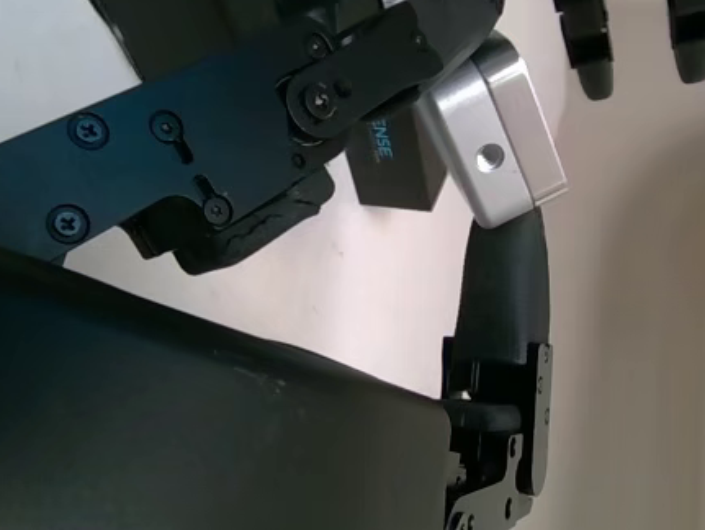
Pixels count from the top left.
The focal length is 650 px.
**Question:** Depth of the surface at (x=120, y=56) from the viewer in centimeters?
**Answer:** 17.5 centimetres

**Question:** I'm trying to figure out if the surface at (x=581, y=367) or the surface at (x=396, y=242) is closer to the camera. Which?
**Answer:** The surface at (x=396, y=242)

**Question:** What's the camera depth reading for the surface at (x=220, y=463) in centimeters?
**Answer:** 6.7 centimetres

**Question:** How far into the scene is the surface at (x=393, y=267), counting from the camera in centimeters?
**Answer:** 37.2 centimetres

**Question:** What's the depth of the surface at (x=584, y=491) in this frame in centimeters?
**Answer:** 68.6 centimetres

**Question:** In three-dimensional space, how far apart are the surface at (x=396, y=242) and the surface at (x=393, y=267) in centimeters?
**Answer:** 1.4 centimetres

